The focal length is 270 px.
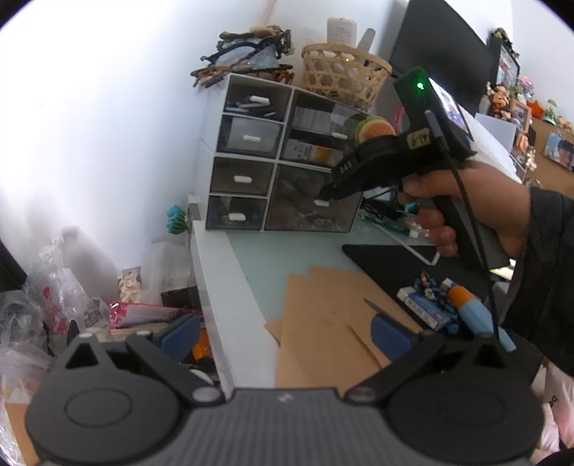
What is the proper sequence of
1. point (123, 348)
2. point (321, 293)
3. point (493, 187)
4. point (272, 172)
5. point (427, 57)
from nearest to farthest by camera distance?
1. point (123, 348)
2. point (493, 187)
3. point (321, 293)
4. point (272, 172)
5. point (427, 57)

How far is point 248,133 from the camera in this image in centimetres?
27.4

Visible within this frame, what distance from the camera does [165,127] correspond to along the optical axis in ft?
1.18

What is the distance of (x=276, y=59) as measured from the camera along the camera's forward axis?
30.8 centimetres

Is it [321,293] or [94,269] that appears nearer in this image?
[321,293]

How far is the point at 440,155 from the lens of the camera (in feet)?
0.59

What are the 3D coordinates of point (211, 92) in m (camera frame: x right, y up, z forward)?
(-0.107, 0.234, 0.326)

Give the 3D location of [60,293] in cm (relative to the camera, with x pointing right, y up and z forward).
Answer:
(-33.1, -6.1, 28.2)

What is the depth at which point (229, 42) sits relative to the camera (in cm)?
26.9

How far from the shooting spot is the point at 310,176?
0.34 m

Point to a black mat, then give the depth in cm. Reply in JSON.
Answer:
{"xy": [387, 262], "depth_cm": 34.4}

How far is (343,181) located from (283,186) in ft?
0.33

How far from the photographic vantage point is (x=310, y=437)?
0.144 feet

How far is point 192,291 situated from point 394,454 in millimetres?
396

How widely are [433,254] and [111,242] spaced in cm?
57.9

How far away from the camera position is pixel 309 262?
0.989 ft

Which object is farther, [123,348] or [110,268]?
[110,268]

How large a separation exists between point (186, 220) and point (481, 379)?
0.40 m

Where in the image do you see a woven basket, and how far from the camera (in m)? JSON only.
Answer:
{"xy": [344, 75], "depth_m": 0.255}
